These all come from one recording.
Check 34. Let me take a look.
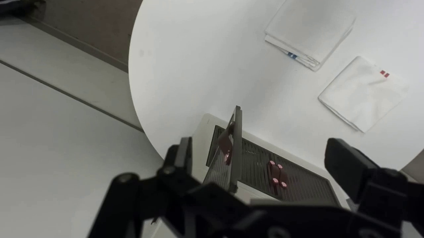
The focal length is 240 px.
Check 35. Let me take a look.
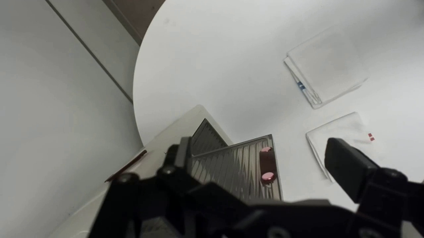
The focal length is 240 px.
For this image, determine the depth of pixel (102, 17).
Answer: Around 129.5cm.
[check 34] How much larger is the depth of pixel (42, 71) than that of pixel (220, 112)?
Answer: It's 34.4cm deeper.
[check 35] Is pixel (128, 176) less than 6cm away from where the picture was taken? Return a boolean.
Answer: False
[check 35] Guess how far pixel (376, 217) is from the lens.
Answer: Pixel (376, 217) sits about 8.2cm away.
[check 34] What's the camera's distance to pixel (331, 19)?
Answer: Somewhere near 59.3cm.
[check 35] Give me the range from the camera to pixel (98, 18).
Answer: 126.0cm, roughly.
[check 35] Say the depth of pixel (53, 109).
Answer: I'd say 71.1cm.
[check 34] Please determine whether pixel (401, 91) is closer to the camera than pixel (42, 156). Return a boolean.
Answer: True
